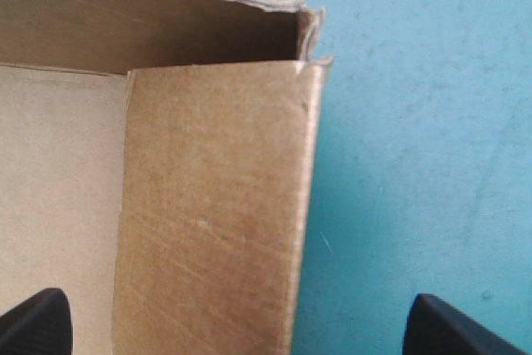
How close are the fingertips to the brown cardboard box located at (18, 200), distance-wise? I'd put it at 6.9 in.
